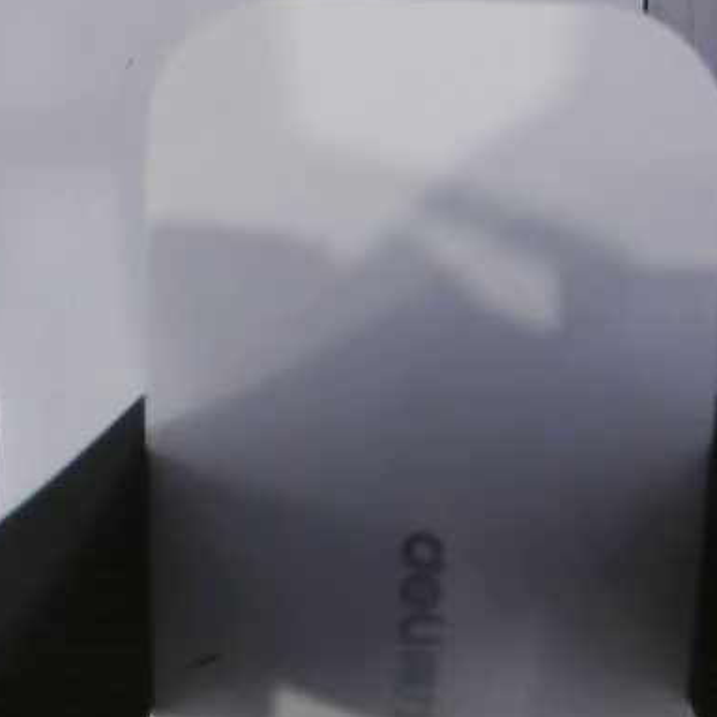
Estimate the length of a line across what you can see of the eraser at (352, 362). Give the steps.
Real span ≈ 5.9 cm
Opposite edges: (154, 362), (714, 362)
Apparent span = 714 − 154 = 560 px
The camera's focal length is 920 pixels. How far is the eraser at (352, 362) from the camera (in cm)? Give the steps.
Depth = focal length × real span / apparent span = 920 × 5.9 / 560 = 9.7 cm
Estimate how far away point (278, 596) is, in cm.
9.9
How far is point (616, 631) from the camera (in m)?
0.10
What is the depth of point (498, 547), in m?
0.10
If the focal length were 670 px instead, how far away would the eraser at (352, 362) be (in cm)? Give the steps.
Depth = focal length × real span / apparent span = 670 × 5.9 / 560 = 7.1 cm
